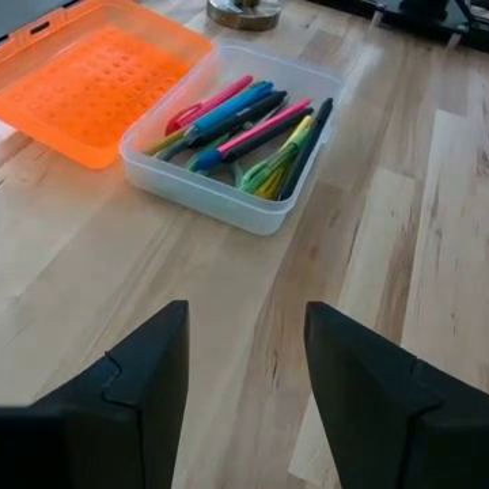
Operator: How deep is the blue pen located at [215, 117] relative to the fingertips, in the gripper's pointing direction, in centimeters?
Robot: 29
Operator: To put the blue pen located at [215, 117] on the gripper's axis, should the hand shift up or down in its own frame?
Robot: up
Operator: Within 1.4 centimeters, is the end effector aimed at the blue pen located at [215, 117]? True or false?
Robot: false
